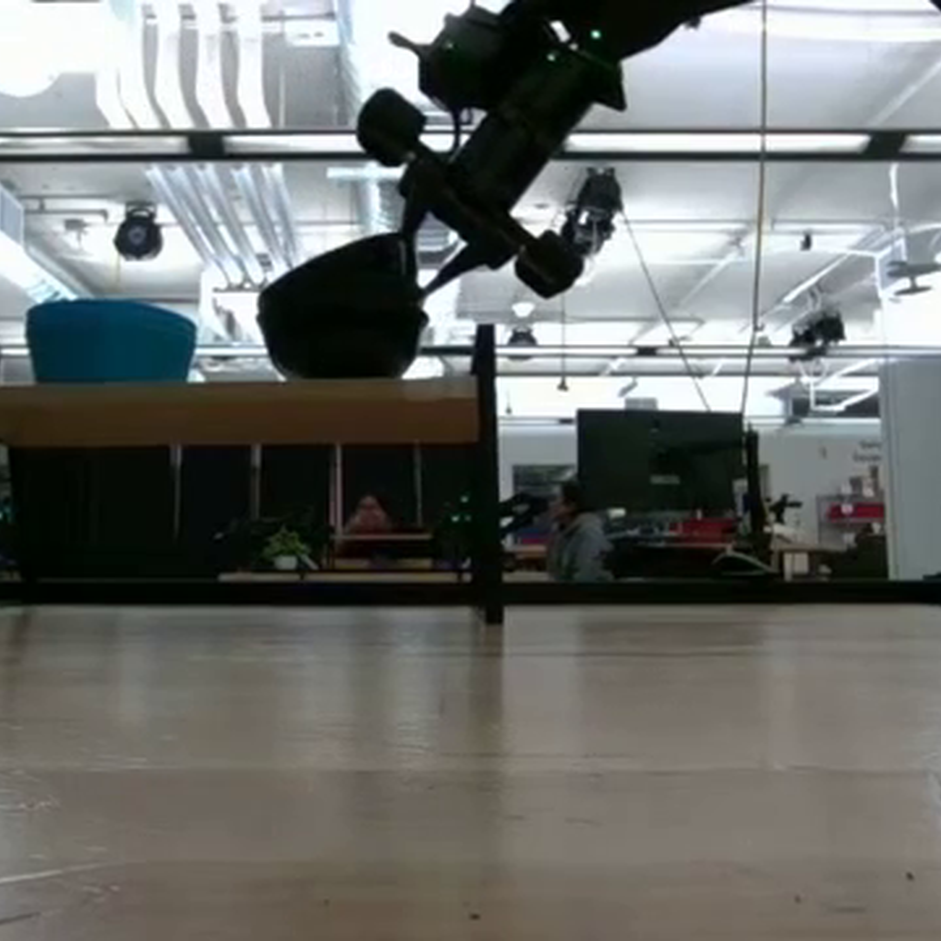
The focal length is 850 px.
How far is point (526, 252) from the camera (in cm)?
61.7
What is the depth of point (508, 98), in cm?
59.9
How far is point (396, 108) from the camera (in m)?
0.576
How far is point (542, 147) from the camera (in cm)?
59.2
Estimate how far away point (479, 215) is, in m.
0.612
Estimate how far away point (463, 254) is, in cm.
59.4
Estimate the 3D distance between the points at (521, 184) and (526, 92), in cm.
6.2
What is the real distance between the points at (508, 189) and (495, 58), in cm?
10.9
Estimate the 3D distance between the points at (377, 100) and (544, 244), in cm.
14.9
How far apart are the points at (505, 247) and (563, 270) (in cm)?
4.4
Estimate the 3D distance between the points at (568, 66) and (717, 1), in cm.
10.2
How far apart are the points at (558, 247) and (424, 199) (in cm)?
9.8
